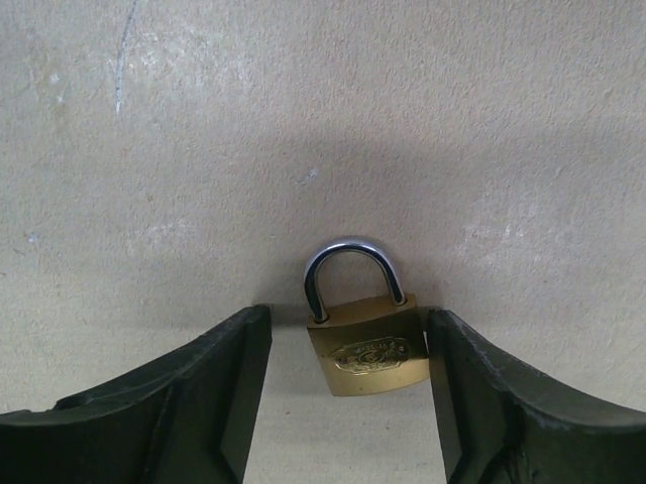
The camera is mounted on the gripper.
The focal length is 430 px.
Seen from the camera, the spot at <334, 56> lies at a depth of 11.6 centimeters.
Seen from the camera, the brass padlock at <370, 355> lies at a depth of 14.5 centimeters.
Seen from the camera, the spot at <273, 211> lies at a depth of 13.6 centimeters.
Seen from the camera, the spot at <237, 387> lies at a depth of 11.2 centimeters.
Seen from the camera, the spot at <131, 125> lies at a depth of 12.9 centimeters.
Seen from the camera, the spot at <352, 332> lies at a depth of 14.2 centimeters.
